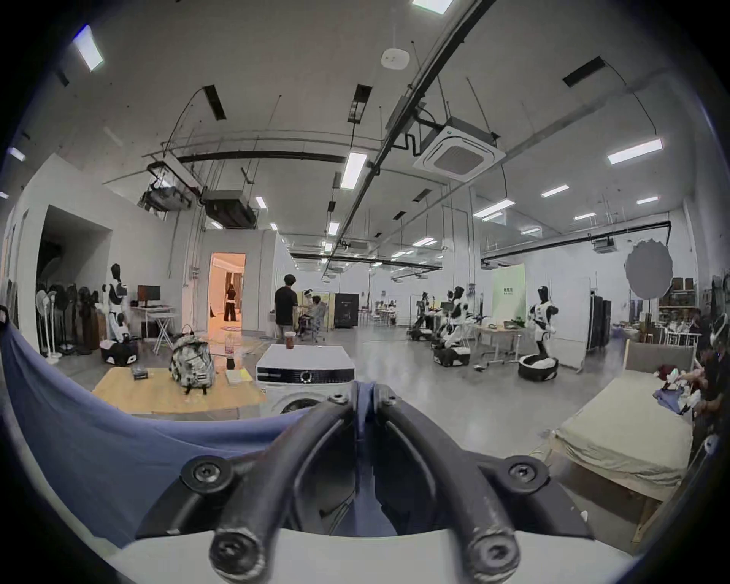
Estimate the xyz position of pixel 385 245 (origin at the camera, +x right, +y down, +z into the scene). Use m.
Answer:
(0.814, -1.832, 8.331)

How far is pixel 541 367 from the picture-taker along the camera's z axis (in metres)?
2.53

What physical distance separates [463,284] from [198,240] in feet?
26.45

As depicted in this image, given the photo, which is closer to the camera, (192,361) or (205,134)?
(192,361)

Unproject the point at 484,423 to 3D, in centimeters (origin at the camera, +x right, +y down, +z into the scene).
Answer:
(129.3, 141.8, 181.7)

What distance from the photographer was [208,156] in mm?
2774

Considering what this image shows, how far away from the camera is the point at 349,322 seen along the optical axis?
7.85m

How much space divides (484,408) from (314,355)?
218.9 centimetres

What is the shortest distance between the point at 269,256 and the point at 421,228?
5.57 meters

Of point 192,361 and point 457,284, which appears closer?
point 192,361

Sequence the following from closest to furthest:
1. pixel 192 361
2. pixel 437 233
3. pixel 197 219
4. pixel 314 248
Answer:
pixel 192 361 → pixel 197 219 → pixel 437 233 → pixel 314 248

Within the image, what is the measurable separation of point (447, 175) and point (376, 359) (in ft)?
12.47

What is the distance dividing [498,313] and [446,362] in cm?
189.7

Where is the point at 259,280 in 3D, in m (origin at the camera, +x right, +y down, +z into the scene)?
(-2.991, -0.321, 5.671)

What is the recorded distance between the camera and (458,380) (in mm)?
3174

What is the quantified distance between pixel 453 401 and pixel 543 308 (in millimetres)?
2121

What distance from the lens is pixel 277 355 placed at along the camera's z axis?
1.35 m

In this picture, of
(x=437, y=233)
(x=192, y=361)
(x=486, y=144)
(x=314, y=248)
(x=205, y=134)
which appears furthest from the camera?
(x=314, y=248)

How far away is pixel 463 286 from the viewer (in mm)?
6238

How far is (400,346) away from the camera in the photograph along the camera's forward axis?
18.930 feet

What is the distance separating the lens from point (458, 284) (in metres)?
6.24

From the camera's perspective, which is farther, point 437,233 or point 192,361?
point 437,233

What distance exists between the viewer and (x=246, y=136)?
10.823 feet
